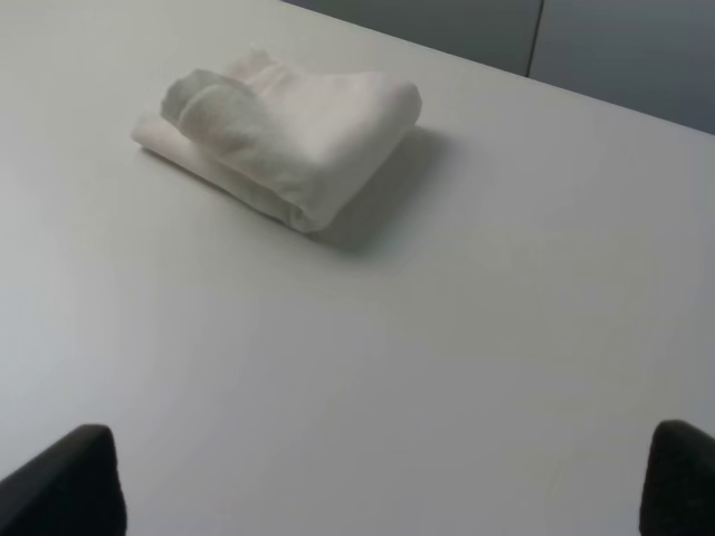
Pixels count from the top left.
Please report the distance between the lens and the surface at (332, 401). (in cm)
41.7 centimetres.

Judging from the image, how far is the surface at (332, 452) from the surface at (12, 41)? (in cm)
54.9 centimetres.

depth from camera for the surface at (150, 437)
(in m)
0.403 metres.

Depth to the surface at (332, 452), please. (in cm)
39.6 centimetres.

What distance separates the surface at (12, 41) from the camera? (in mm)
683 millimetres.

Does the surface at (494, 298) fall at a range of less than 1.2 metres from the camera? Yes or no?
Yes.

